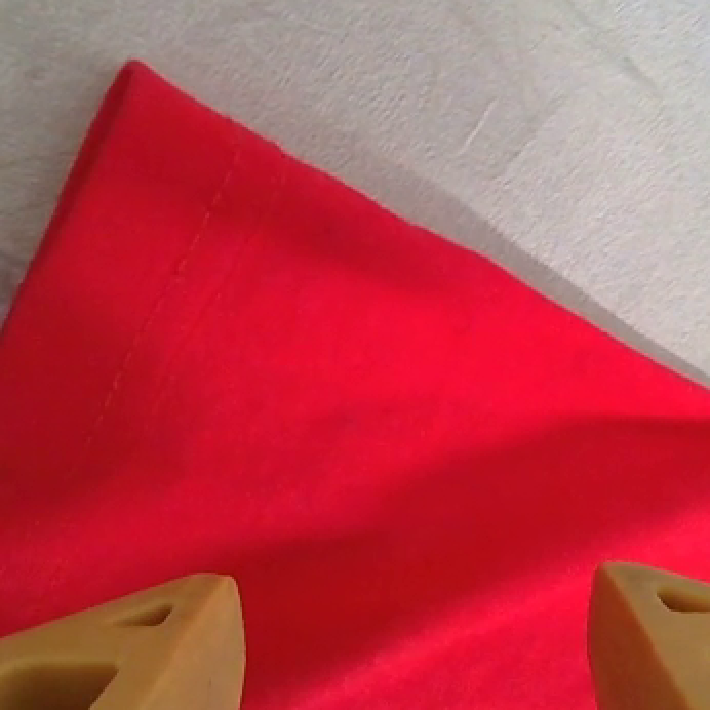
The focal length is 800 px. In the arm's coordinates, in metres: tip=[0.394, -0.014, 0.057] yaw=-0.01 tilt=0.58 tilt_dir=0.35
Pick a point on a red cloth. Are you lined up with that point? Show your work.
Red cloth: pixel (253, 378)
Going straight down, the gripper lands at: (297, 490)
Offset right in the image: about -0.006 m
Offset up in the image: about 0.019 m
Image right, in the arm's axes = (cos(yaw), sin(yaw)) = (cos(-0.01), sin(-0.01)) = (1.000, -0.010)
Image up, in the arm's axes = (-sin(yaw), cos(yaw)) = (0.010, 1.000)
Move = offset right * image right + offset up * image up = -0.006 * (1.000, -0.010) + 0.019 * (0.010, 1.000) = (-0.006, 0.019) m
Target = tip + move = (0.394, -0.014) + (-0.006, 0.019) = (0.388, 0.005) m
Length of the move = sqrt((-0.006)^2 + 0.019^2) = 0.01992 m
Lined up (within 0.02 m)? 0.01992 < 0.02, so yes
